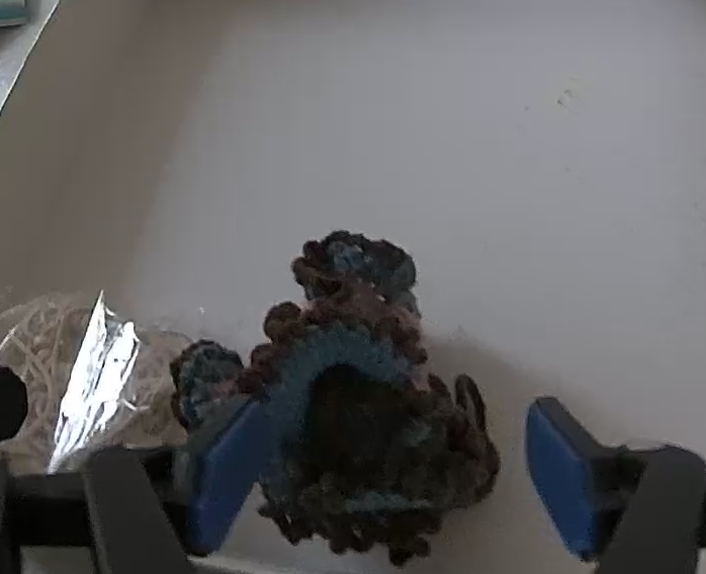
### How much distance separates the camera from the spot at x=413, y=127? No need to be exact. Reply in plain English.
I'd estimate 29 centimeters.

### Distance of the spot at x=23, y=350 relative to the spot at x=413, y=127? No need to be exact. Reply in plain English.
Best guess: 17 centimeters.

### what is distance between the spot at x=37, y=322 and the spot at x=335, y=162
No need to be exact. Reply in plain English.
My estimate is 13 centimeters.

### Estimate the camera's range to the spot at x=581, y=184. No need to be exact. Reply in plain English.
27 centimeters from the camera.

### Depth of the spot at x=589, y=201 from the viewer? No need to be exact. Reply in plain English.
26 centimeters or so.

